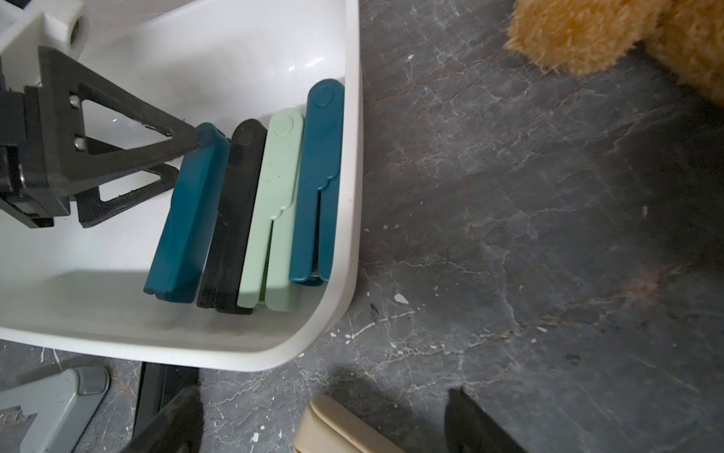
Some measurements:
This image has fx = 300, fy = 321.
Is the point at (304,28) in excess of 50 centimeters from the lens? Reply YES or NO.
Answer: NO.
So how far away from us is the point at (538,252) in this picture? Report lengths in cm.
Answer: 18.4 centimeters.
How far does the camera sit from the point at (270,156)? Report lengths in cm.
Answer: 21.6 centimeters.
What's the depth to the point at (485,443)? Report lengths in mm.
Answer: 75 millimeters.
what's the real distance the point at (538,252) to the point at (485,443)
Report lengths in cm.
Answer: 13.4 centimeters.
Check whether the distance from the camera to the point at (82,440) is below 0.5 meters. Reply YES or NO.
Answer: YES.
